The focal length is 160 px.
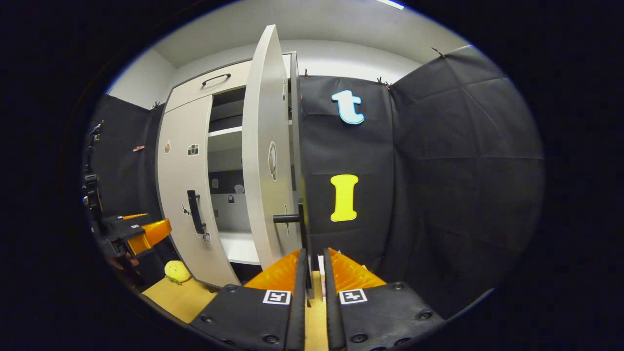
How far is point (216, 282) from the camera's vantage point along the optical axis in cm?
14.2

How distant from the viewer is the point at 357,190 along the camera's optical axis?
320 mm

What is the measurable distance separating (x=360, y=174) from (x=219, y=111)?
0.965ft

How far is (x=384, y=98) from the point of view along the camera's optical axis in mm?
323

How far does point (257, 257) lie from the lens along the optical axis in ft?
0.496

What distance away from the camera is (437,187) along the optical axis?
0.206 metres

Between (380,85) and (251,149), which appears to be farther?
(380,85)

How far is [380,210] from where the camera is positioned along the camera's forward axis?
1.078 feet

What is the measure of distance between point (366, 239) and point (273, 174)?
0.341 metres

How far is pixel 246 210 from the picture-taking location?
0.238 m

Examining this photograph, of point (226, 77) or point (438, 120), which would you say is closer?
point (226, 77)

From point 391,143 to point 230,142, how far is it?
1.079ft

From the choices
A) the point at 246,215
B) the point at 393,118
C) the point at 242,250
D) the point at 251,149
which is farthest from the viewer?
the point at 393,118

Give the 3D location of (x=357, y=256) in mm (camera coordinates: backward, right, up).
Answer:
(-331, 110, -215)

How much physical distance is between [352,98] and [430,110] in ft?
0.590

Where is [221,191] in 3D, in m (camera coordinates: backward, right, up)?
(-0.232, -0.155, -0.023)

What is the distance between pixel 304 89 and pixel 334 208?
1.000ft

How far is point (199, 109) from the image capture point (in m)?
0.125

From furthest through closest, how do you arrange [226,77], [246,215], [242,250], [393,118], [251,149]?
[393,118] → [246,215] → [242,250] → [226,77] → [251,149]

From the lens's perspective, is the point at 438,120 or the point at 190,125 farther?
the point at 438,120

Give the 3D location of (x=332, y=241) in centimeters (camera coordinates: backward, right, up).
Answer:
(-31.9, 4.3, -15.4)

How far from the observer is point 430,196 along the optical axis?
0.221 meters

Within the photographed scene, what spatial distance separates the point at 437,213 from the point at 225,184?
1.199ft
